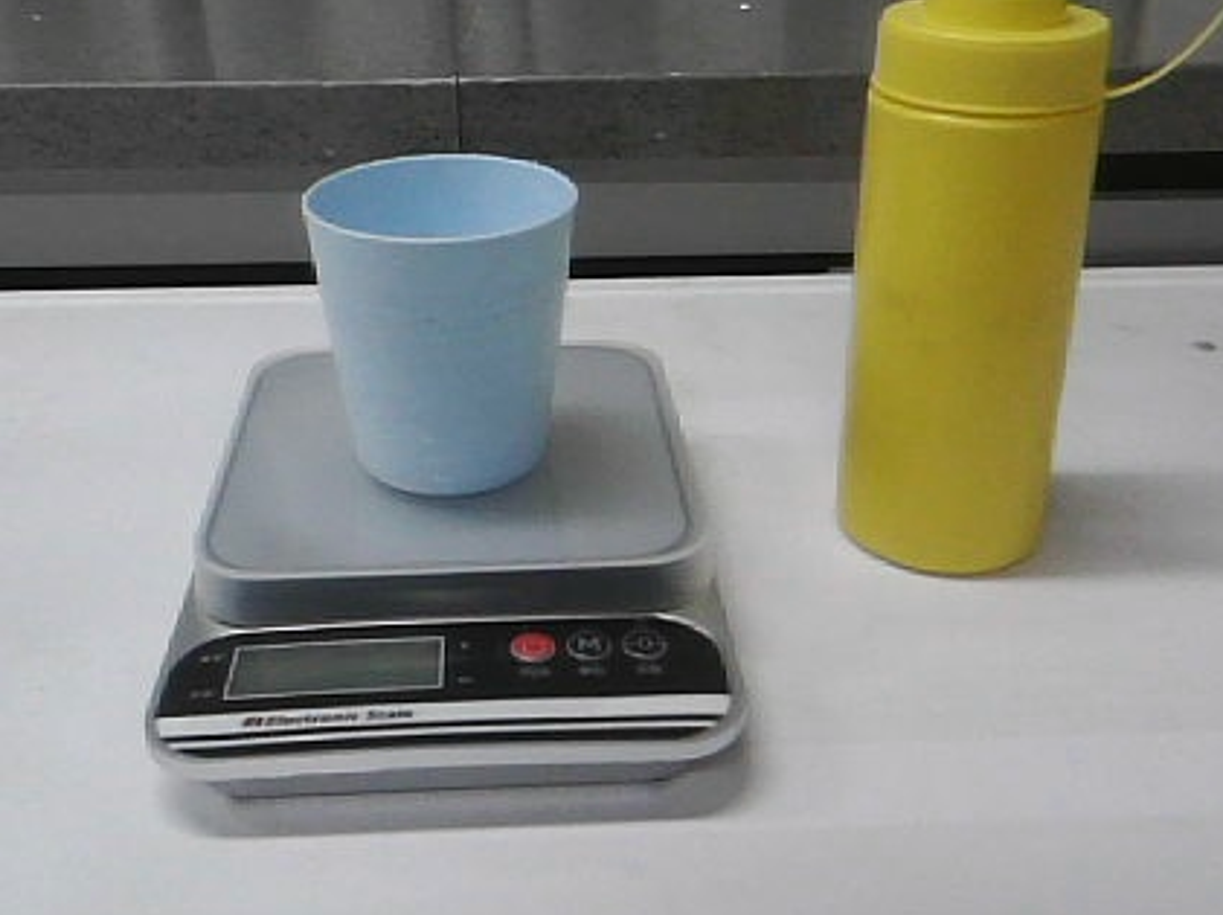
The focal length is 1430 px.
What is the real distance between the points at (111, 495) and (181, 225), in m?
0.21
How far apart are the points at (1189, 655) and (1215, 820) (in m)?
0.07
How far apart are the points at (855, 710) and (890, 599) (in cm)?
5.3
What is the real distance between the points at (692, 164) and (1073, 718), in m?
0.35
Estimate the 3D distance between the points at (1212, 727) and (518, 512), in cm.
19.2
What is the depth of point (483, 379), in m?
0.39
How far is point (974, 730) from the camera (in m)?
0.37
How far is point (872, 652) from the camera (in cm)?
40.2
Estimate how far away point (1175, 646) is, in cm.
40.1
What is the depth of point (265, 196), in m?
0.66
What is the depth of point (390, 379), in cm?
38.7
